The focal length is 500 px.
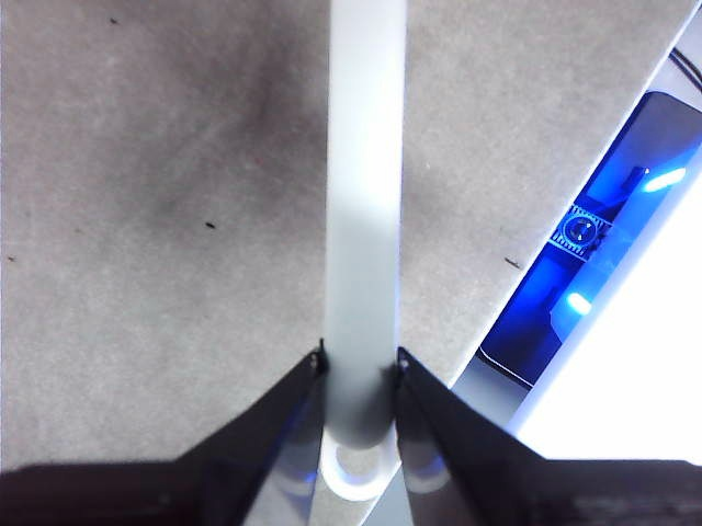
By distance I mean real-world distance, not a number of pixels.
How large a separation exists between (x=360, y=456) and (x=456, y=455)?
57mm

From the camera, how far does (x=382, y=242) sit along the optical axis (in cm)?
11.4

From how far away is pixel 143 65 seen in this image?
0.267 metres

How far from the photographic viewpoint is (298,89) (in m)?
0.254

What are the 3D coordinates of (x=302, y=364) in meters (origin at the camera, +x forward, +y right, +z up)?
(0.119, -0.014, -0.024)

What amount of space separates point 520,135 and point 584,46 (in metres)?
0.048

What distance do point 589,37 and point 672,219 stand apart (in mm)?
94

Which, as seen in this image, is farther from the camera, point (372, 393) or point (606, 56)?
point (606, 56)

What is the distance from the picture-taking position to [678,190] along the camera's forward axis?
0.245 m

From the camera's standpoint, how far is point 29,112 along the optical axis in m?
0.280

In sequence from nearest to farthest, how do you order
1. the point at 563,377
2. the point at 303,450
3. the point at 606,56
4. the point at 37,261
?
the point at 303,450 → the point at 606,56 → the point at 563,377 → the point at 37,261

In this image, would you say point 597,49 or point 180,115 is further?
point 180,115

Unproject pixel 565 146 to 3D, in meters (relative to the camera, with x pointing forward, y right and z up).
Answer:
(0.237, 0.098, 0.056)

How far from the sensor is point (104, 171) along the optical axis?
0.902 feet

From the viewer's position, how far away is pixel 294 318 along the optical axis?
264mm

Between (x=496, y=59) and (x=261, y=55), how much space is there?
0.117 meters

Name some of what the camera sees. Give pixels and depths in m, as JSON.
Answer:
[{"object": "grey handle", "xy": [364, 197], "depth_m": 0.114}]

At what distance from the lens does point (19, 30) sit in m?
0.278
